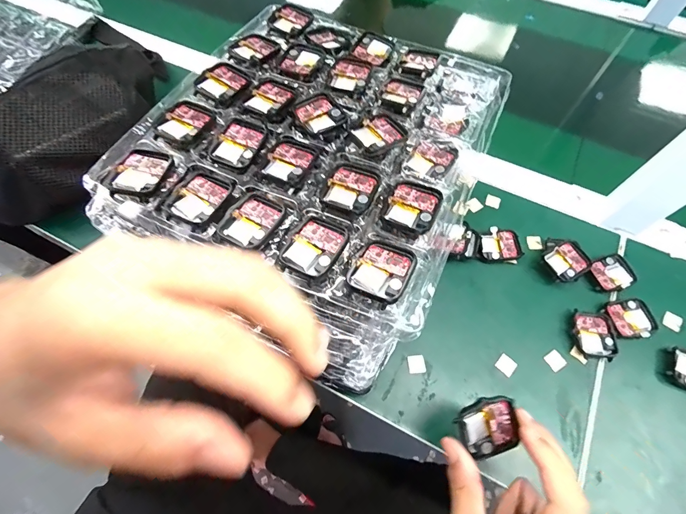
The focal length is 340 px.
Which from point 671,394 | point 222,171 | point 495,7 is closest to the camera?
point 222,171

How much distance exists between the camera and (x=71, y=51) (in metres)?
0.376

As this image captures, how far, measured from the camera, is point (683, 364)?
12.48 inches

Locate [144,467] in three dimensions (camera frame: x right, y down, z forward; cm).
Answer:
(-6.3, 6.6, 10.7)

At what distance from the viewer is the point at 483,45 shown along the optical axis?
7.724 ft

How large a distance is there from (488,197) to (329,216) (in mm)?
253

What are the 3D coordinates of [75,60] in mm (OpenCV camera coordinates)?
(-297, -218, 376)

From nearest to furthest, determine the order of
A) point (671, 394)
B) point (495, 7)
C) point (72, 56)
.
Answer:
point (671, 394) → point (72, 56) → point (495, 7)

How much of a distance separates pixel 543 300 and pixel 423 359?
13.8cm

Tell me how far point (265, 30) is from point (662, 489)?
1.830ft

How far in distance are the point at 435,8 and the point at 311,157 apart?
1182 millimetres

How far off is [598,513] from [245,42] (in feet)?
1.691

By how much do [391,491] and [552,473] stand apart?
18.39 inches

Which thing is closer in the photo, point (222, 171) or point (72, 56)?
point (222, 171)

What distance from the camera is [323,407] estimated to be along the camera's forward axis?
36.78 inches

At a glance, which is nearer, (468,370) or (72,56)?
(468,370)

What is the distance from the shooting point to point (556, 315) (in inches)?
13.30

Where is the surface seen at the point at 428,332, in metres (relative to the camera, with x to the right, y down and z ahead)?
(0.086, 0.076, 0.339)

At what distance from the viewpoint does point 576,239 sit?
14.82 inches

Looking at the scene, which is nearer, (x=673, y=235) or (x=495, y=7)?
(x=673, y=235)

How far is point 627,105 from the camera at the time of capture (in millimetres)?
695

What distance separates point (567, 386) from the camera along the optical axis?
12.45 inches

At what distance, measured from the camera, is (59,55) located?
1.216 feet
